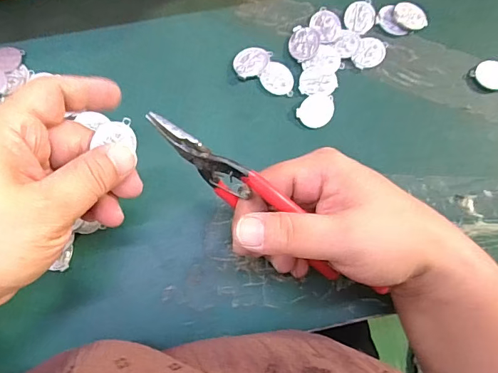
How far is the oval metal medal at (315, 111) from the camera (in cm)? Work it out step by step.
Endpoints: (295, 112), (334, 112)
Physical span ≈ 2.7 cm
Apparent span = 334 - 295 = 39 px
Focal length ≈ 430 px
Depth = focal length * physical span / apparent span = 430 * 2.7 / 39 = 29.8 cm
